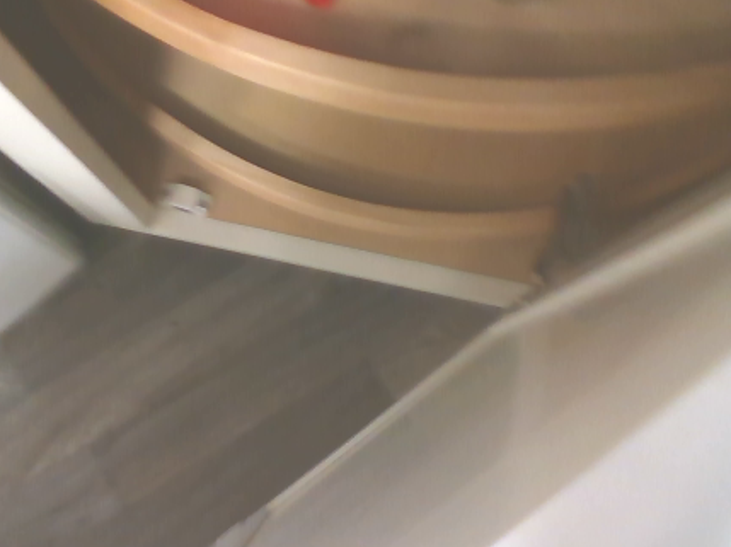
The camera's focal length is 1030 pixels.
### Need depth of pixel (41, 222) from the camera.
It's about 29.1 inches away.

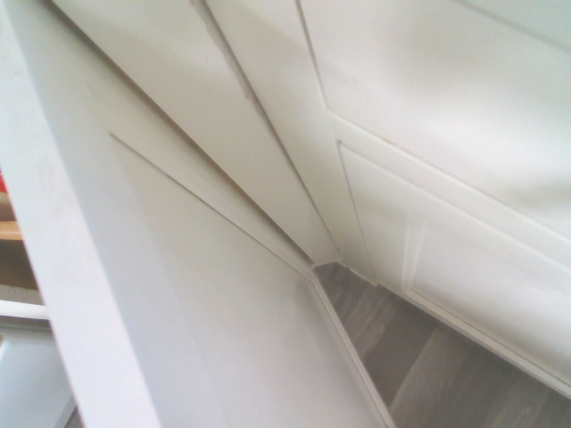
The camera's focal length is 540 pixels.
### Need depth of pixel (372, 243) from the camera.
It's about 21.9 inches away.

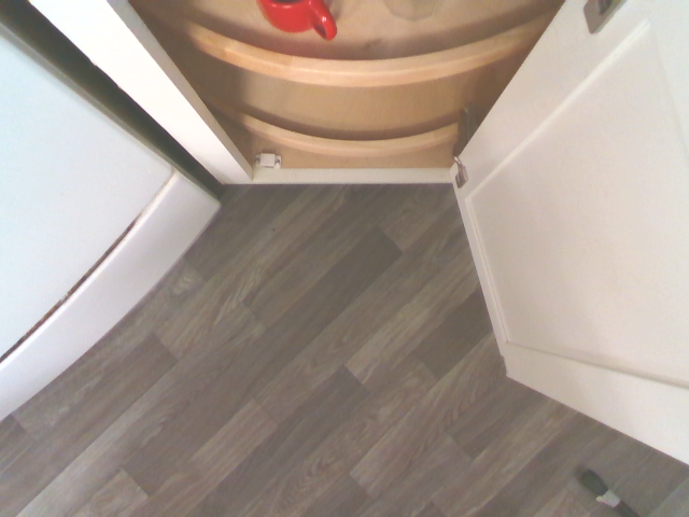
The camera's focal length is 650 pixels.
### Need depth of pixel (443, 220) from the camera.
It's about 43.0 inches away.

